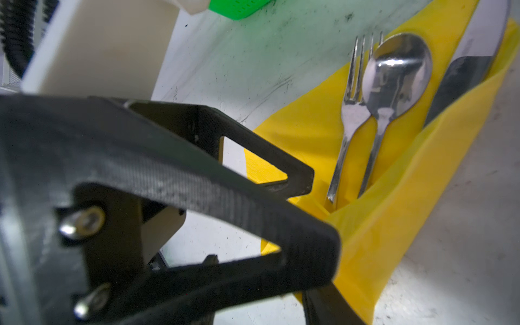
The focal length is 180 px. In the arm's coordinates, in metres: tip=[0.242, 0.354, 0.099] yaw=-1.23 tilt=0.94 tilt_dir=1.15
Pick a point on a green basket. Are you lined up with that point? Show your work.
Green basket: at (237, 12)
Going straight down, the gripper lands at: (254, 261)
Offset right in the image ≈ -0.080 m
Offset up in the image ≈ 0.223 m
Image right, in the arm's axes = (cos(yaw), sin(yaw)) = (cos(-1.23), sin(-1.23)) = (0.334, -0.942)
Image up, in the arm's axes = (-sin(yaw), cos(yaw)) = (0.942, 0.334)
Move = offset right * image right + offset up * image up = -0.080 * (0.334, -0.942) + 0.223 * (0.942, 0.334) = (0.183, 0.150) m
Goal = tip + move = (0.242, 0.354) + (0.183, 0.150) = (0.425, 0.504) m
Length of the move = sqrt(0.183^2 + 0.150^2) = 0.237 m
Lined up (within 0.02 m)? 0.237 >= 0.02, so no
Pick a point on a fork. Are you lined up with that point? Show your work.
Fork: at (354, 111)
Going straight down, the gripper lands at: (254, 261)
Offset right in the image ≈ 0.031 m
Offset up in the image ≈ 0.087 m
Image right, in the arm's axes = (cos(yaw), sin(yaw)) = (cos(-1.23), sin(-1.23)) = (0.334, -0.942)
Image up, in the arm's axes = (-sin(yaw), cos(yaw)) = (0.942, 0.334)
Move = offset right * image right + offset up * image up = 0.031 * (0.334, -0.942) + 0.087 * (0.942, 0.334) = (0.092, 0.000) m
Goal = tip + move = (0.242, 0.354) + (0.092, 0.000) = (0.334, 0.354) m
Length of the move = sqrt(0.092^2 + 0.000^2) = 0.092 m
Lined up (within 0.02 m)? 0.092 >= 0.02, so no
